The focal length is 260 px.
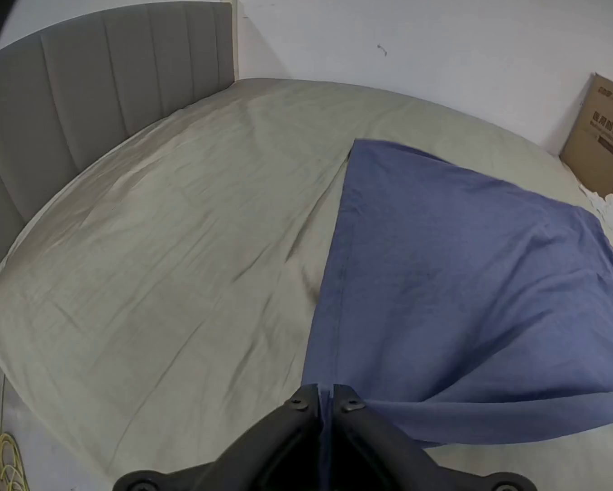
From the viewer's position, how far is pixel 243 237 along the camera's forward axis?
258 millimetres

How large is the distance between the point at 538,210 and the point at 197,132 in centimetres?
64.9

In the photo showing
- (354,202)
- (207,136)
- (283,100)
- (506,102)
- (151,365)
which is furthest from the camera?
(506,102)

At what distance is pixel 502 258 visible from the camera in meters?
0.235

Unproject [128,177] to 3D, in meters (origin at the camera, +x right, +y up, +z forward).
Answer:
(-0.298, 0.121, 0.359)

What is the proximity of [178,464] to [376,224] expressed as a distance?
0.920 ft

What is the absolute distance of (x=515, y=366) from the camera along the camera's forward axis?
5.78 inches

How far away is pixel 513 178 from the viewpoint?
426mm

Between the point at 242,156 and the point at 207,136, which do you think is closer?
the point at 242,156

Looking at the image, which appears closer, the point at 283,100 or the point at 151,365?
the point at 151,365

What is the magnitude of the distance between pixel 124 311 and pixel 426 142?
0.576m

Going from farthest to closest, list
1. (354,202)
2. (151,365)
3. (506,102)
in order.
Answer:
(506,102) > (354,202) > (151,365)

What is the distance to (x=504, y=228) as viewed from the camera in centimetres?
27.2

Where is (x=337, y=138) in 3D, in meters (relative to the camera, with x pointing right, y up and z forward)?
(0.054, 0.198, 0.447)

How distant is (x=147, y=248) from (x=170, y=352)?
0.129m

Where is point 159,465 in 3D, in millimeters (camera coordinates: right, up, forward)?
(-102, -139, 108)

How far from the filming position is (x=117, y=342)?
0.559 ft

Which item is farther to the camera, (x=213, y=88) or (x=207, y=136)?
(x=213, y=88)

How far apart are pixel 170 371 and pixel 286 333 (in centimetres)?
9.4

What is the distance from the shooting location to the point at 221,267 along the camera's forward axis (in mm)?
229

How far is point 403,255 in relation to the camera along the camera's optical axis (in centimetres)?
24.2

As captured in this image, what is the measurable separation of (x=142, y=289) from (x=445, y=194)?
1.241ft

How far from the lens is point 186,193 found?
0.316m
